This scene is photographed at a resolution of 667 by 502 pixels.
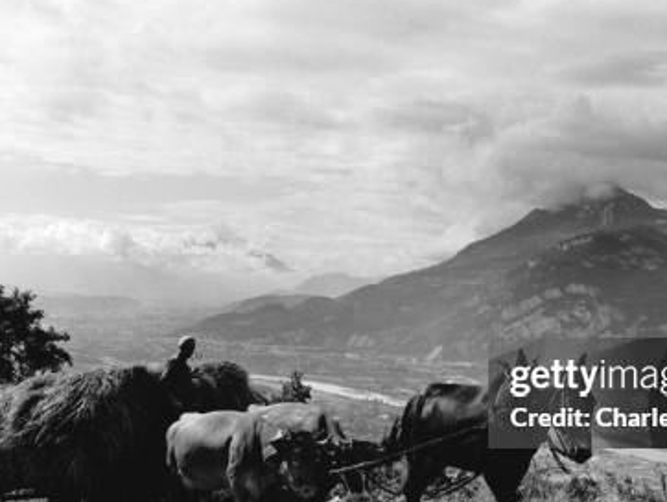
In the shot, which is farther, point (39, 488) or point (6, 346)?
point (6, 346)

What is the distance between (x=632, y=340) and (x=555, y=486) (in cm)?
428

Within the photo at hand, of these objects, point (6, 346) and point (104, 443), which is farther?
point (6, 346)

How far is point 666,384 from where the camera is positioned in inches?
653

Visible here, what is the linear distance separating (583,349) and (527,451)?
6.31 ft

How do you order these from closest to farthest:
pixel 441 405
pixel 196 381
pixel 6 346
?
pixel 441 405, pixel 196 381, pixel 6 346

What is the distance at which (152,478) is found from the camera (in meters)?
19.3

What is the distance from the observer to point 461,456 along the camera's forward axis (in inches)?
633

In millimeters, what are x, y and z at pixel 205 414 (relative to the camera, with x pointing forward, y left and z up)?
(18756, 2451, -3136)

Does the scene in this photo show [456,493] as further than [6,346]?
No

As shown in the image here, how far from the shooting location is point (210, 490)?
715 inches

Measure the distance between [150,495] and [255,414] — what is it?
10.8 ft

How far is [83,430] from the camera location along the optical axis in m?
18.3

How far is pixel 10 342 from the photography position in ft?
98.4

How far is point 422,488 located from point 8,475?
773 cm

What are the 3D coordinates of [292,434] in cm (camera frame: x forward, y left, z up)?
(1678, 71, -317)

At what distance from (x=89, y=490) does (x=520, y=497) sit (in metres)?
8.01

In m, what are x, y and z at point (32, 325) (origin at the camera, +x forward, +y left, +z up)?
(31.79, 9.69, -2.41)

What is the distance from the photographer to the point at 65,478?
59.6 ft

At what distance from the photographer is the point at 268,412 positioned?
1787 cm

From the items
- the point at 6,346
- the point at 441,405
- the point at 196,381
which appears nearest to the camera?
the point at 441,405

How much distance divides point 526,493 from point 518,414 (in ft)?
10.5

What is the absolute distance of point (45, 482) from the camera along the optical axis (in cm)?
1832
